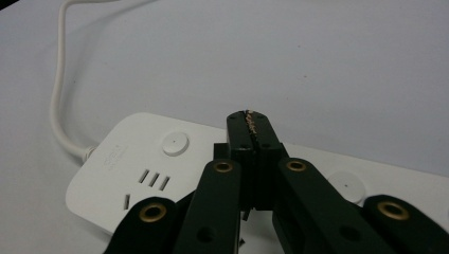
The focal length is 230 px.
Q1. How wide do my fingers need to spread to hold the round button at (x=175, y=143)? A rough figure will do. Say it as you would aloud.
A1. fifteen millimetres

Q2. The round button at (x=175, y=143) to the power strip at (x=143, y=159), how far? A rough figure will do. Say it as you would aloud.
A2. nineteen millimetres

Q3. what depth is the round button at (x=175, y=143) at
A rough figure will do. Say it as you would aloud.
A3. one hundred twenty-eight millimetres

